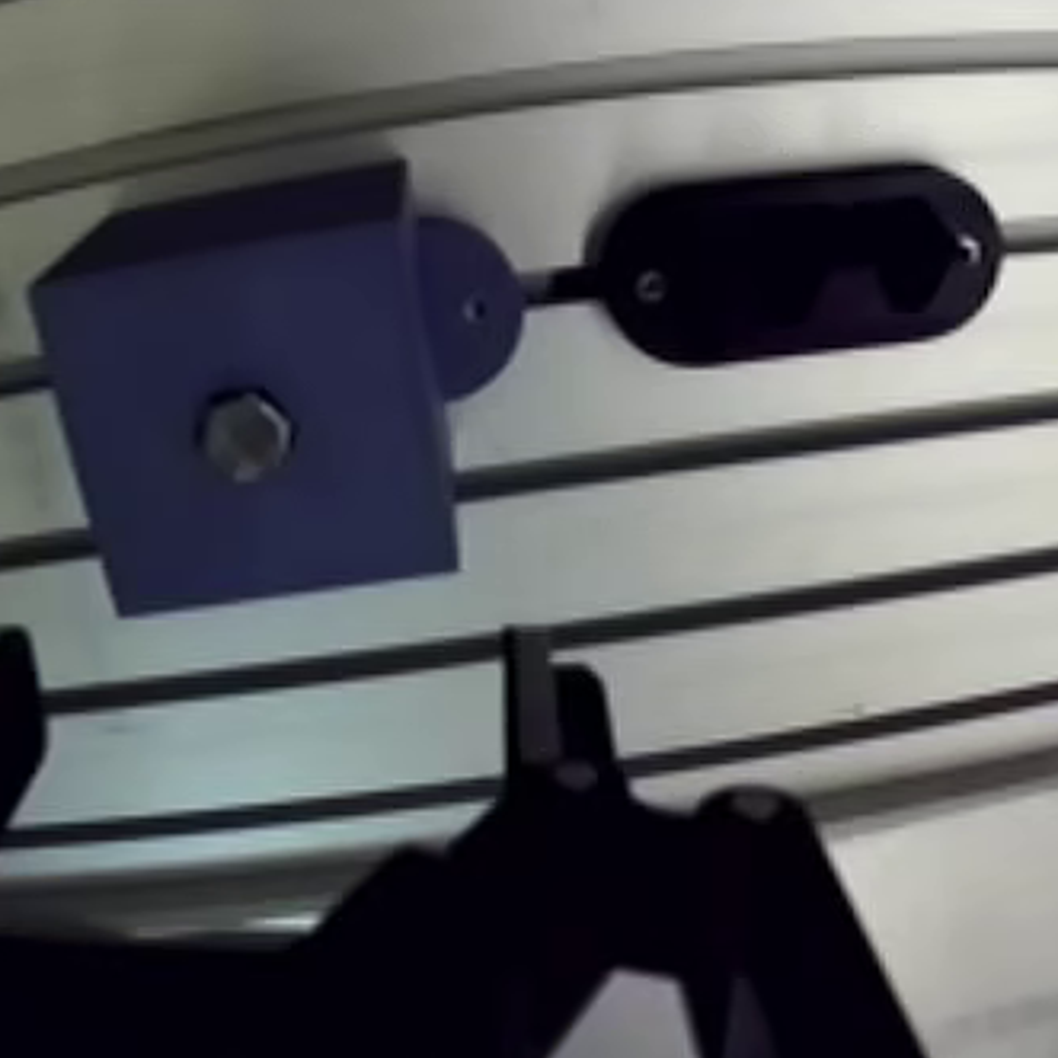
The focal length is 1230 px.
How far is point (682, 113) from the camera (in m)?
0.28
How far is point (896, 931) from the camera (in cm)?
39.4
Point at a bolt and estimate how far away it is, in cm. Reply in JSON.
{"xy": [244, 436], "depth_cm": 23.6}
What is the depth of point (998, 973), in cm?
40.7
